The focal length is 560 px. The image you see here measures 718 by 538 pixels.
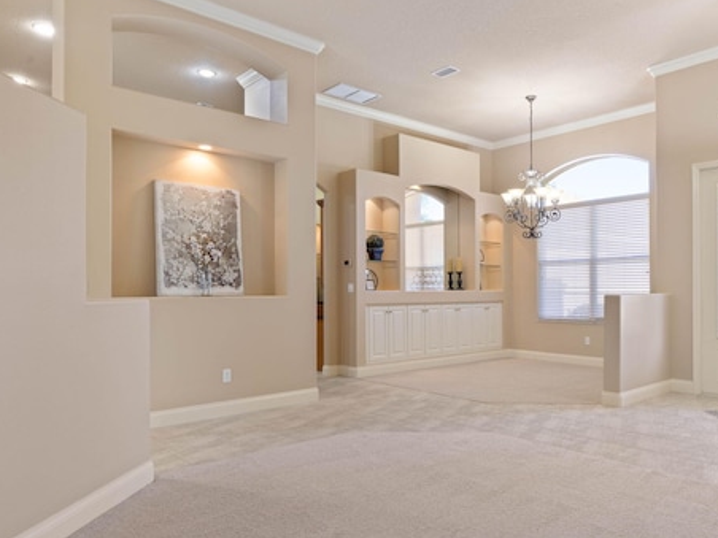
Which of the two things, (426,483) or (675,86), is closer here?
(426,483)

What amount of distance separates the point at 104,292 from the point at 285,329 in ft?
5.61

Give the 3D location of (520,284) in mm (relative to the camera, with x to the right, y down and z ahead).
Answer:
(2753, 272, 9253)

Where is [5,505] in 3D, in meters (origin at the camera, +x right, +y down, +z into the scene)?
(-1.43, 0.96, 2.36)

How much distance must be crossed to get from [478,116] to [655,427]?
5282 millimetres

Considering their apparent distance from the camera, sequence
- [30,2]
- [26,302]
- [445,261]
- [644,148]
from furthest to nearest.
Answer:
1. [445,261]
2. [644,148]
3. [30,2]
4. [26,302]

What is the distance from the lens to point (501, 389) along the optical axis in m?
6.22

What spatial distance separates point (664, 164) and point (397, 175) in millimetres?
3520

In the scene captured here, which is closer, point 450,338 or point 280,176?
point 280,176

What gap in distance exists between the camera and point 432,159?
8506mm

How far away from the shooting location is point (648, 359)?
559 cm

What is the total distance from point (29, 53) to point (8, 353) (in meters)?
5.30

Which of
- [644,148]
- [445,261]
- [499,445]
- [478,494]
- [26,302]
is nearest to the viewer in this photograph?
[26,302]

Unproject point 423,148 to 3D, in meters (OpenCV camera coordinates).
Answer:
(0.99, -1.81, 8.41)

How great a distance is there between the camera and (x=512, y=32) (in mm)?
5489

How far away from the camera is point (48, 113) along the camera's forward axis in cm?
276

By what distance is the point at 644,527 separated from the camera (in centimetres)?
251

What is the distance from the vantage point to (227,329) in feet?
17.3

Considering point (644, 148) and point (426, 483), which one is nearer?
point (426, 483)

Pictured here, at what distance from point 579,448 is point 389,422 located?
1.63m

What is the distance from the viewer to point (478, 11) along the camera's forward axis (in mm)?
5101

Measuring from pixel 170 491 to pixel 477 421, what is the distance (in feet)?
8.56

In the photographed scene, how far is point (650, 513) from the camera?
8.77 feet
